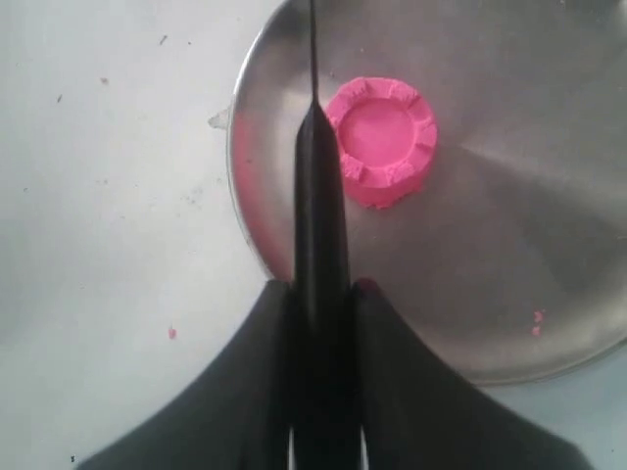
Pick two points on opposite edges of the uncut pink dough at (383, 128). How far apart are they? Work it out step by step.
Actual size ≈ 7.0 cm
Endpoints: (371, 78), (401, 198)
Size in the image = sqrt((401 - 371)^2 + (198 - 78)^2) = 124 px
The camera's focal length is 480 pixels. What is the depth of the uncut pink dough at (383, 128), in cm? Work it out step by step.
Depth = focal length * actual size / size in the image = 480 * 7.0 / 124 = 27.1 cm
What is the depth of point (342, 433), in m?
0.102
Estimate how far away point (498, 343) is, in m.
0.259
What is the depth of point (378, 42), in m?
0.307
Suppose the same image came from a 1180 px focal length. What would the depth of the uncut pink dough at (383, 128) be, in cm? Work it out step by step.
Depth = focal length * actual size / size in the image = 1180 * 7.0 / 124 = 66.6 cm
